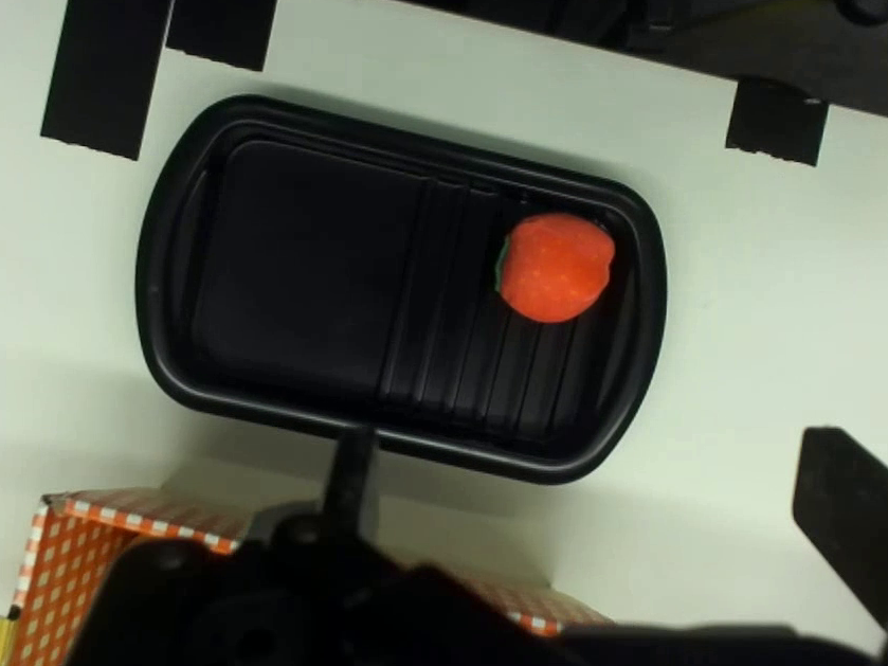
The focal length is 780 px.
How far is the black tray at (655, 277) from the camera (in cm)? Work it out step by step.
Physical size ≈ 25.9 cm
Opposite edges: (141, 231), (657, 357)
Size in pixels = √((657 - 141)² + (357 - 231)²) = 531 px
Distance = focal length × physical size / size in pixels = 780 × 25.9 / 531 = 38.0 cm
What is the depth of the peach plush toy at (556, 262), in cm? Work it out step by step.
Physical size ≈ 5.3 cm
Opposite edges: (540, 322), (571, 213)
Size in pixels = √((571 - 540)² + (322 - 213)²) = 113 px
Distance = focal length × physical size / size in pixels = 780 × 5.3 / 113 = 36.6 cm
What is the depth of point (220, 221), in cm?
40.0
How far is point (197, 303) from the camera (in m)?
0.404
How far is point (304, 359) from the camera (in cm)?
40.9
